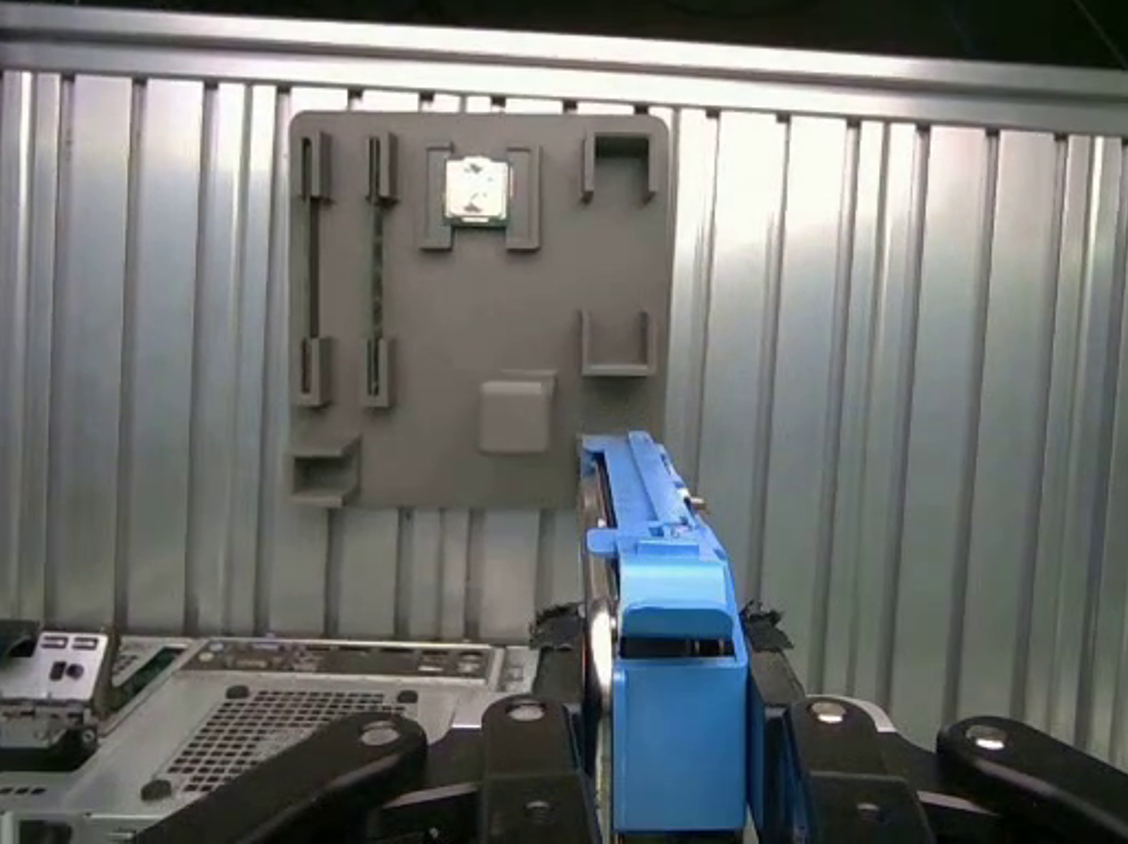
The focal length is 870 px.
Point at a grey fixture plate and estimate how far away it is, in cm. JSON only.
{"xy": [482, 306], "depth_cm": 47.5}
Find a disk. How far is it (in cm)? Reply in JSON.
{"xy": [638, 513], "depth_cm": 17.2}
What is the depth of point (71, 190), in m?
0.476
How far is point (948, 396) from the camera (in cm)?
49.2
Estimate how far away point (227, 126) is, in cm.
47.6
